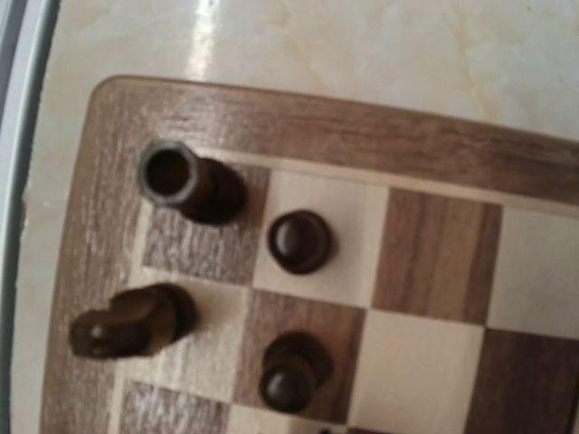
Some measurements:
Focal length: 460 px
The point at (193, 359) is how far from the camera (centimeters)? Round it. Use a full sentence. From the lens, the point at (193, 359) is about 12cm away.
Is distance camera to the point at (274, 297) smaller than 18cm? yes
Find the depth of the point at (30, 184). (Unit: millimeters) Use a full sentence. The distance between the lens and the point at (30, 184) is 151mm.
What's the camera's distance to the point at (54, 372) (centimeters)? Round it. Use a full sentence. From the lens, the point at (54, 372) is about 12cm away.
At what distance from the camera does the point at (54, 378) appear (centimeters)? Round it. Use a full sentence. From the viewpoint of this photo, the point at (54, 378) is 12cm away.
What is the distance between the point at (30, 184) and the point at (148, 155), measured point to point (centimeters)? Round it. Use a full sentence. The Euclidean distance from the point at (30, 184) to the point at (148, 155) measures 9cm.
